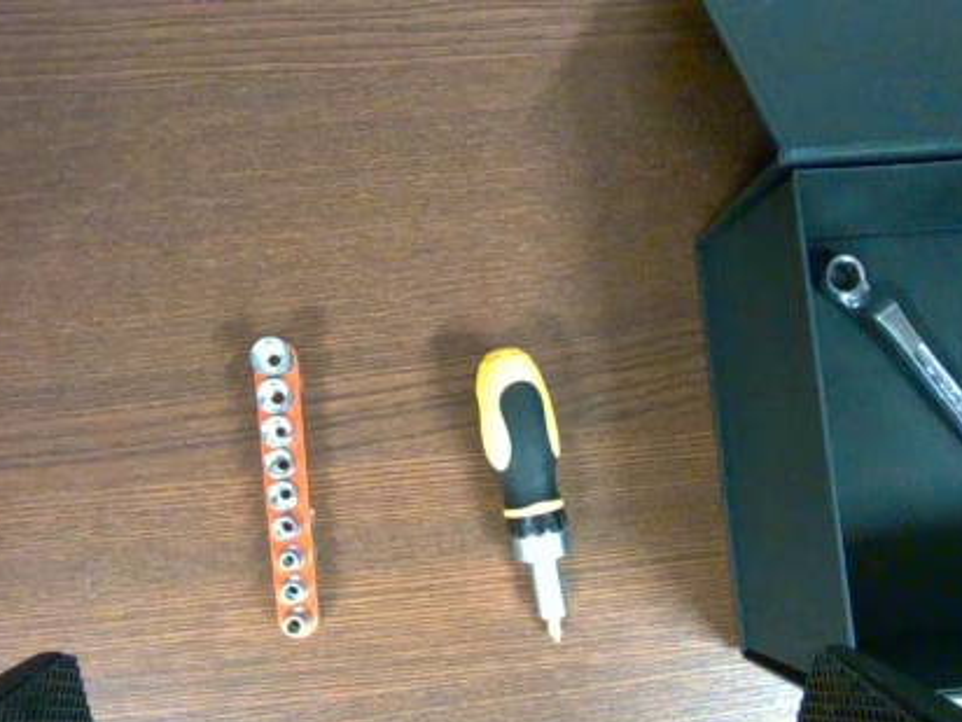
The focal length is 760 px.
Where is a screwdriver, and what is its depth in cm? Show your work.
Position in the image: (519, 421)
Edge pixels: (505, 348), (553, 638)
Size in pixels = sqrt((553 - 505)^2 + (638 - 348)^2) = 294 px
Real size ≈ 12.1 cm
Distance from the camera = focal length * real size / size in pixels = 760 * 12.1 / 294 = 31.3 cm
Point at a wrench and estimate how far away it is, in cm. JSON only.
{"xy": [846, 279], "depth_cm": 33.2}
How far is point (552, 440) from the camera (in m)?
0.300
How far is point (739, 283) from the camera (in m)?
0.301
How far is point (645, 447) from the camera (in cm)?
32.6
